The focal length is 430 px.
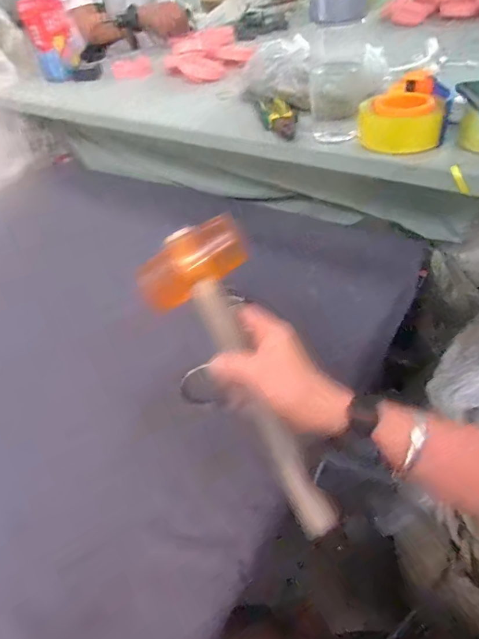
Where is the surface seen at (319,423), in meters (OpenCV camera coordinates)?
(0.069, 0.089, 0.364)

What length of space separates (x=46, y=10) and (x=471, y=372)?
1.10 m

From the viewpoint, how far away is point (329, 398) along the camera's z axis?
0.37m

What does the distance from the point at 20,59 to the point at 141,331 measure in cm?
90.1

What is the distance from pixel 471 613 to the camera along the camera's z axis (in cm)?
42.0

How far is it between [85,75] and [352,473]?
104.7 cm

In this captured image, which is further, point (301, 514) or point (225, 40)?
point (225, 40)

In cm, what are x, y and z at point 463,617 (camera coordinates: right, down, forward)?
(22.5, 29.9, 42.1)

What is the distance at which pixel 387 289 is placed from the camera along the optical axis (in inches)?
26.19

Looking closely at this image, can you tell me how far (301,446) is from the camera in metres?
0.37

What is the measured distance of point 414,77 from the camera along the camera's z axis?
0.58m

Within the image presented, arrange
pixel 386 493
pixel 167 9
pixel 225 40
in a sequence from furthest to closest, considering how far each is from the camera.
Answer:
pixel 167 9 > pixel 225 40 > pixel 386 493

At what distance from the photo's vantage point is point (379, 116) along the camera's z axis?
1.760ft

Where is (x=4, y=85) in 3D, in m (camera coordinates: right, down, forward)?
(-0.556, -0.556, 1.037)

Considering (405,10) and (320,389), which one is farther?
(405,10)

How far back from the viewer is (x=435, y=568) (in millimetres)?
439

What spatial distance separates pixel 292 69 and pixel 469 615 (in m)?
0.76

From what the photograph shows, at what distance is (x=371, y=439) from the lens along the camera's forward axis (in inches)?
13.77

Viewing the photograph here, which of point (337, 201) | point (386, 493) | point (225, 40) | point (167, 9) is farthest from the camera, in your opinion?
point (167, 9)

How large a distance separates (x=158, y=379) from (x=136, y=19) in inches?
43.95

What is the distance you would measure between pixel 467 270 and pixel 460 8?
0.89 meters

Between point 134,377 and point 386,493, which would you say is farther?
point 134,377

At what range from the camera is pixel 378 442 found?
1.189 ft
